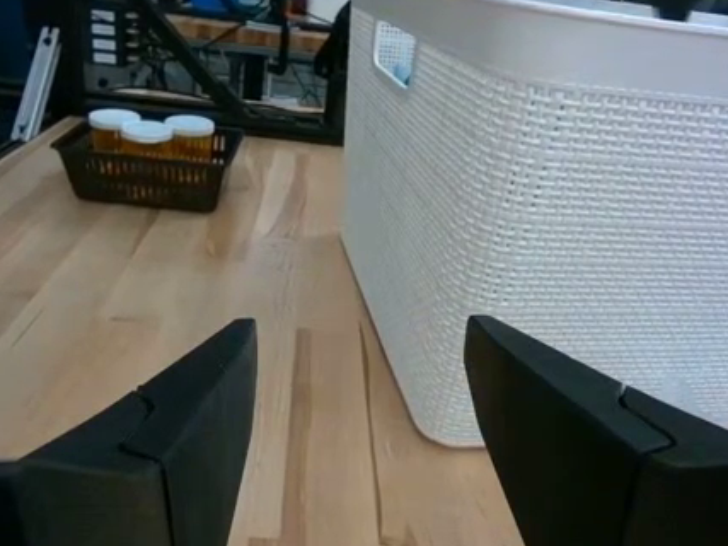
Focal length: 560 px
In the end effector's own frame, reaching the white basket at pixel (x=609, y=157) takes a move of 97 millimetres right, 18 millimetres up and 110 millimetres forward.
